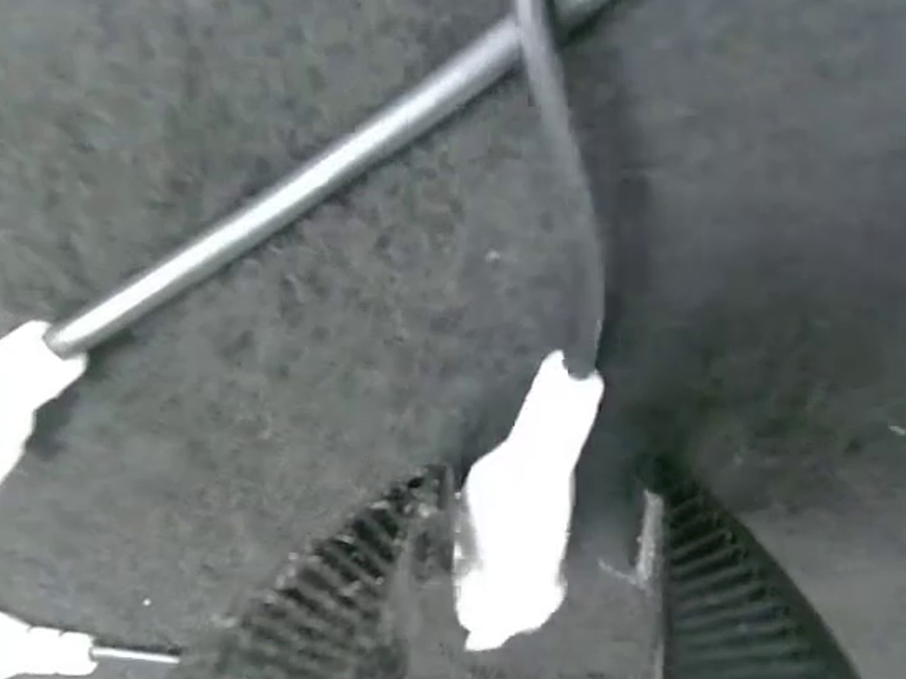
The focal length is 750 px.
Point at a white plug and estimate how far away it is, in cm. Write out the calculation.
Location: (520, 486)
Opposite edges: (463, 491), (569, 511)
Size in pixels = sqrt((569 - 463)^2 + (511 - 491)^2) = 108 px
True size: about 1.7 cm
Distance from the camera = focal length * true size / size in pixels = 750 * 1.7 / 108 = 11.8 cm
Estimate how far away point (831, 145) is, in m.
0.085
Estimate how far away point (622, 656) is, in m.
0.151
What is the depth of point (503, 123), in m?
0.087
